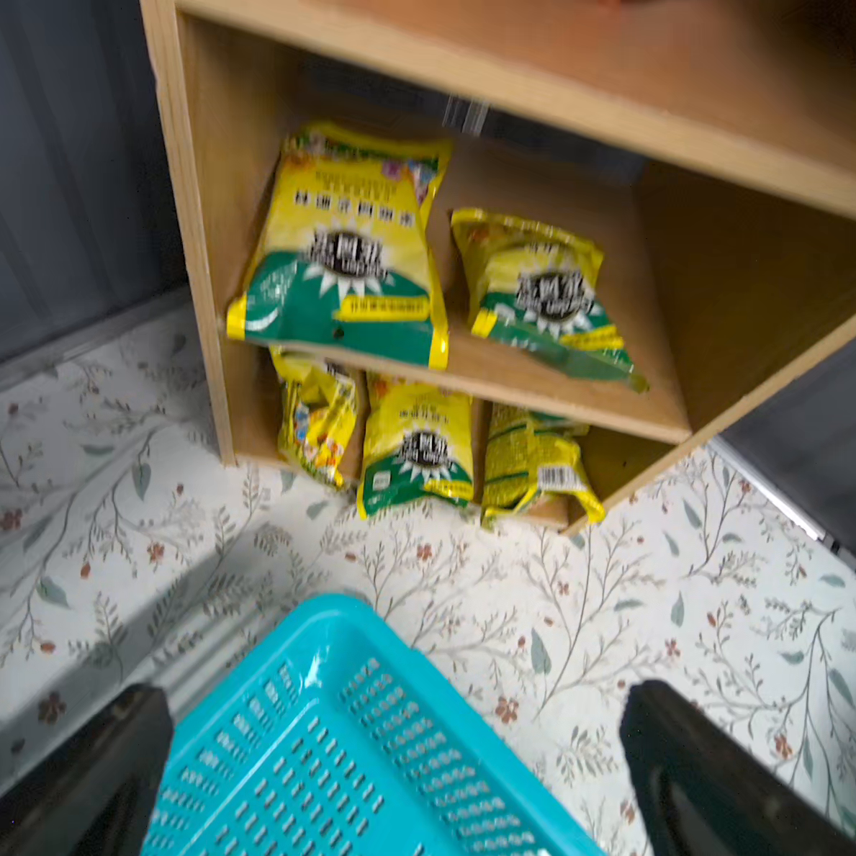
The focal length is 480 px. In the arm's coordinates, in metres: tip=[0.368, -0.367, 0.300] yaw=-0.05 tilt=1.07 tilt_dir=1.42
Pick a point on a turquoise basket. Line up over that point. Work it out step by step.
Turquoise basket: pixel (335, 757)
Spot straight below the gripper: (317, 756)
Gap right in the image: about 0.012 m
Gap up in the image: about -0.001 m
Image right, in the arm's axes = (cos(yaw), sin(yaw)) = (cos(-0.05), sin(-0.05)) = (0.999, -0.050)
Image up, in the arm's axes = (-sin(yaw), cos(yaw)) = (0.050, 0.999)
Move = gap right * image right + gap up * image up = 0.012 * (0.999, -0.050) + (-0.001) * (0.050, 0.999) = (0.012, -0.002) m
Target = tip + move = (0.368, -0.367) + (0.012, -0.002) = (0.380, -0.369) m
Length of the move = sqrt(0.012^2 + (-0.002)^2) = 0.012 m
Lined up to begin with (within 0.02 m)? 0.012 < 0.02, so yes
